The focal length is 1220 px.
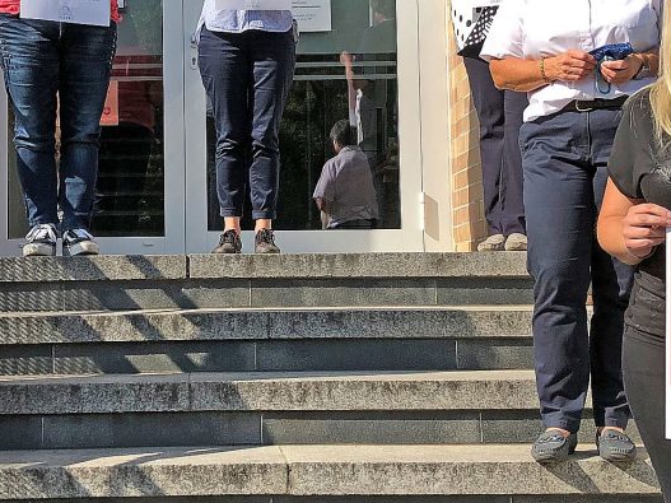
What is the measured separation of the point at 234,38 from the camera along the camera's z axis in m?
5.20

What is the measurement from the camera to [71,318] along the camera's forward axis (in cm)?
461

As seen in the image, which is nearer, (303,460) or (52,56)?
(303,460)

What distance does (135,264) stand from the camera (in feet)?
16.3

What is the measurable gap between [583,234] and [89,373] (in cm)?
199

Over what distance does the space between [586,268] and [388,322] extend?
112 centimetres

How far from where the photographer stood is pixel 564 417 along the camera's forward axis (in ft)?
12.5

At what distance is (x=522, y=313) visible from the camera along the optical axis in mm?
4778

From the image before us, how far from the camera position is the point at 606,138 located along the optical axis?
365 cm

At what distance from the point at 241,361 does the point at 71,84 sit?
4.43 feet

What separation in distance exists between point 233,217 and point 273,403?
1318mm

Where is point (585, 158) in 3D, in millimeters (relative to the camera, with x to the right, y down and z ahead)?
(745, -279, 3667)

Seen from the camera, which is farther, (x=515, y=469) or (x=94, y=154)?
(x=94, y=154)

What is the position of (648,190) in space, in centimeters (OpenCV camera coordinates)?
(64, -13, 252)

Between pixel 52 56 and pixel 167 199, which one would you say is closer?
pixel 52 56

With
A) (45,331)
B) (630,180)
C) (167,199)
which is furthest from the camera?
(167,199)

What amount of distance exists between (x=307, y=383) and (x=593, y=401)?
37.5 inches

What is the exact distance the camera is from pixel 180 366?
4.64m

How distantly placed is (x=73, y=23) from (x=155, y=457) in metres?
1.87

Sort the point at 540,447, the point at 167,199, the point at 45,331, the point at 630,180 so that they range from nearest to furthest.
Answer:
1. the point at 630,180
2. the point at 540,447
3. the point at 45,331
4. the point at 167,199

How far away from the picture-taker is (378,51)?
6.81 metres

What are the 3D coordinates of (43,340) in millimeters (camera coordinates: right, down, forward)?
(-1108, 339, 4596)

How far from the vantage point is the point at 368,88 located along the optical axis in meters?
6.79
